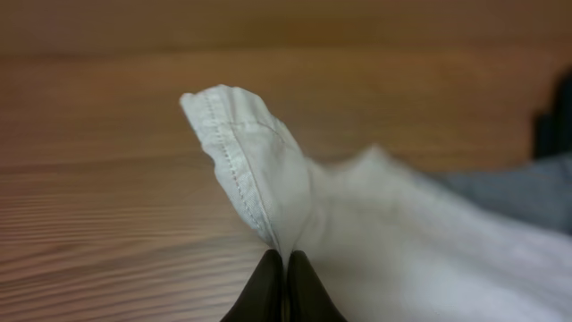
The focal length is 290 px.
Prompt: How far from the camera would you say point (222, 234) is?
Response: 31.8 cm

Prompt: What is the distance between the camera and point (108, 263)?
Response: 30.7 cm

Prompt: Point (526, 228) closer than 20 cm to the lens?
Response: No

